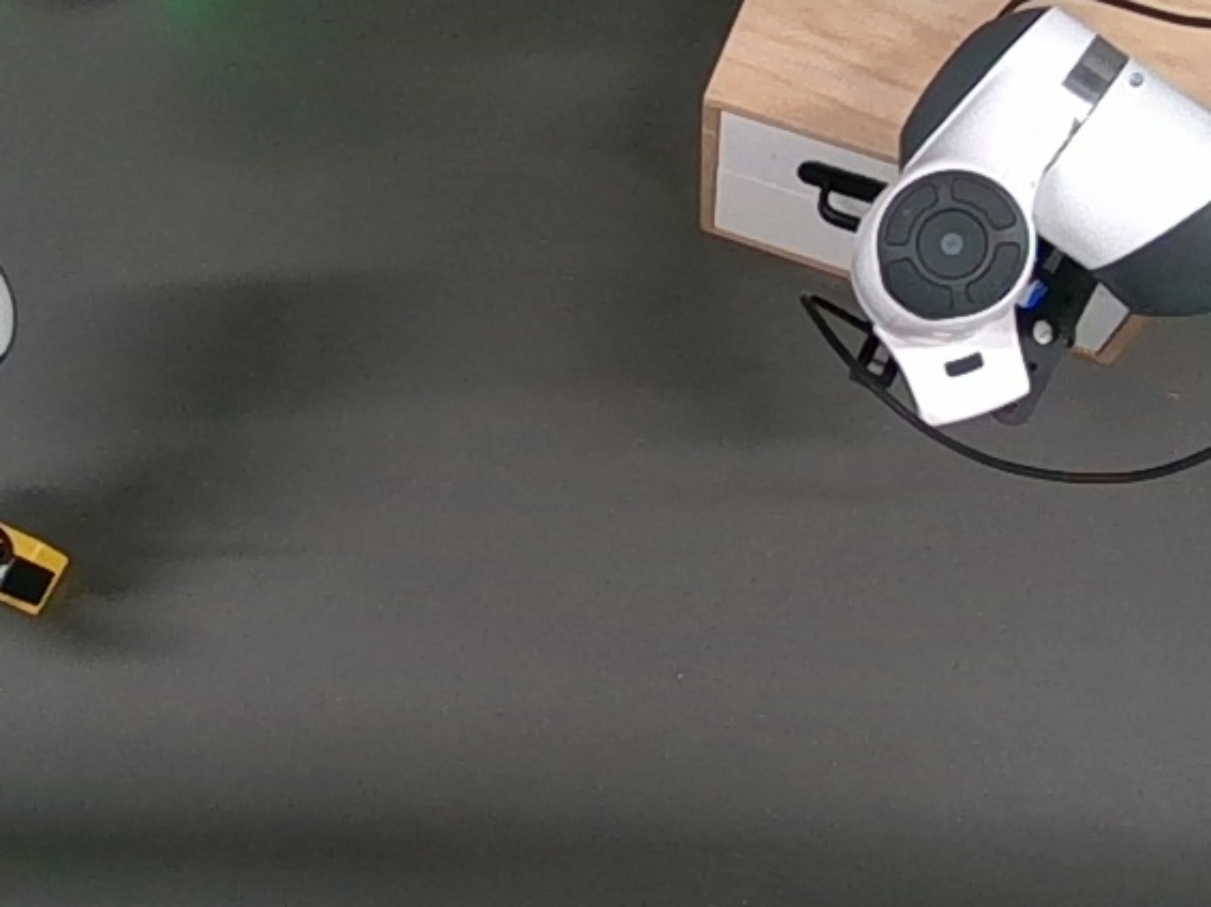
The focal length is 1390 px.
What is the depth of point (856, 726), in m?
1.02
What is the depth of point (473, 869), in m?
0.99
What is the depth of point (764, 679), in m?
1.03
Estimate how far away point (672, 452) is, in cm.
109.3
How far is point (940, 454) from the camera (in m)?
1.08
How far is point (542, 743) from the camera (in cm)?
102.2
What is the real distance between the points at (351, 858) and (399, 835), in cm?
3.6
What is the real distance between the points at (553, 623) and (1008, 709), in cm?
33.9
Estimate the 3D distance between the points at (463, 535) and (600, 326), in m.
0.20
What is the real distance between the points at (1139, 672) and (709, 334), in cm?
40.9
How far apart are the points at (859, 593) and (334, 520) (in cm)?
40.6
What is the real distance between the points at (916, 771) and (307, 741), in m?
0.44
